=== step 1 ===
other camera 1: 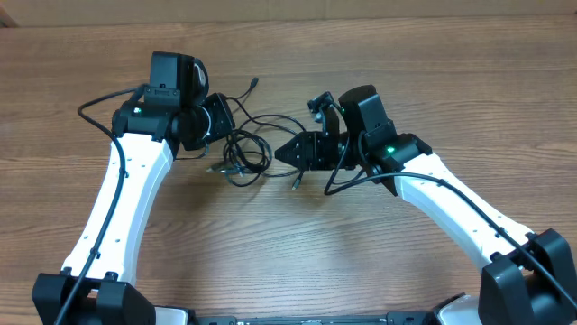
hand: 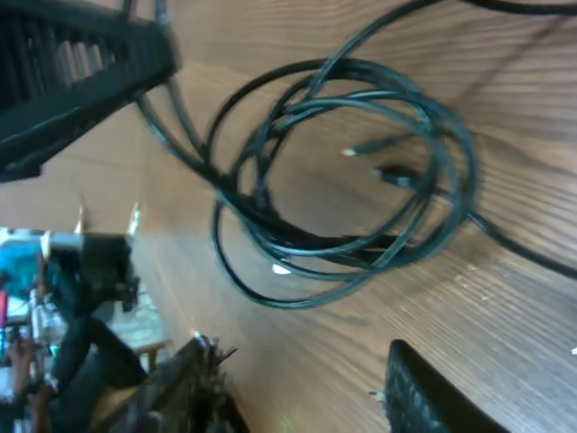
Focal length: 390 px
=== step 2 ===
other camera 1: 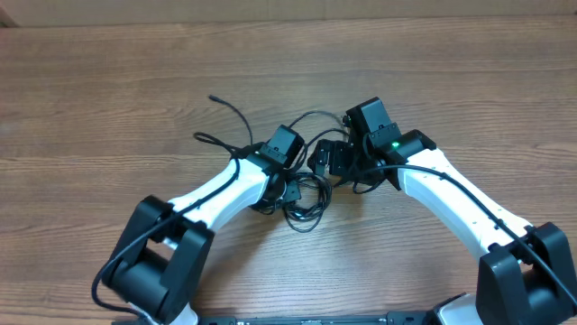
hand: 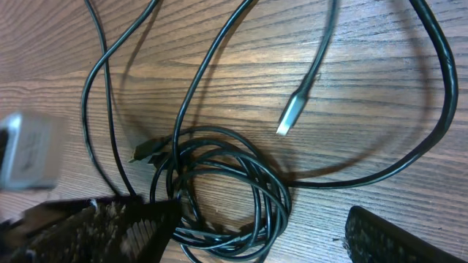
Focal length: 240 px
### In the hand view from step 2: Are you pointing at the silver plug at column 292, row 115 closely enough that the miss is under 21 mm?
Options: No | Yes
No

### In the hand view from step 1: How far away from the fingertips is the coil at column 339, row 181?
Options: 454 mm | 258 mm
258 mm

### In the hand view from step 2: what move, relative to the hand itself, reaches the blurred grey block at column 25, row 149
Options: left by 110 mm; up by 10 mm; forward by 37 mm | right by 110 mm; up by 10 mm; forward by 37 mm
left by 110 mm; up by 10 mm; forward by 37 mm

